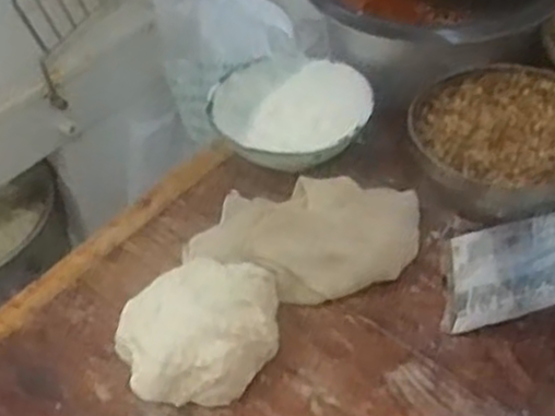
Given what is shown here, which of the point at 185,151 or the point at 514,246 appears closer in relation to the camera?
the point at 514,246

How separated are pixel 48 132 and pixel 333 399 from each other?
29.88 inches

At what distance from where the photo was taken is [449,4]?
2.821 feet

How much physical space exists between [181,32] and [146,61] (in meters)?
0.074

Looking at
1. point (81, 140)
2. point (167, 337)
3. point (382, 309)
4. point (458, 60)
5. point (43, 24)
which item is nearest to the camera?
point (167, 337)

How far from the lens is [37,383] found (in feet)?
2.367

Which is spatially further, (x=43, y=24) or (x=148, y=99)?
(x=148, y=99)

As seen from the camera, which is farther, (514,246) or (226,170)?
(226,170)

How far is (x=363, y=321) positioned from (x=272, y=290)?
84 millimetres

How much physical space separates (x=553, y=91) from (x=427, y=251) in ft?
0.624

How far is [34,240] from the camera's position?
131.9cm

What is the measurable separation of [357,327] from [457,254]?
0.116 meters

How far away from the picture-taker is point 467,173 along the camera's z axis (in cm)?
75.1

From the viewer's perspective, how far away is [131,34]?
133.4cm

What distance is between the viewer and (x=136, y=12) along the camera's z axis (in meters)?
1.335

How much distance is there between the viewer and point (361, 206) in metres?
0.773

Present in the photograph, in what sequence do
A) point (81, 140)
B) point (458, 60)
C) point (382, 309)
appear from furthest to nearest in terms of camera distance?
point (81, 140) > point (458, 60) > point (382, 309)

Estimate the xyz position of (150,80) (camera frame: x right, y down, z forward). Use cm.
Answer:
(-20.6, -20.6, 135.4)

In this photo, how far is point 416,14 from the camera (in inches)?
35.34

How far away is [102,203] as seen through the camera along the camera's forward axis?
1.376 m

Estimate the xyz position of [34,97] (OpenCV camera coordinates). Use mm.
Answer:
(-361, -164, 1241)

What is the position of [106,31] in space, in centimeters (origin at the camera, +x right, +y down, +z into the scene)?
(-26.4, -27.3, 128.9)

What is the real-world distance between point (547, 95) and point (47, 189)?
0.821m
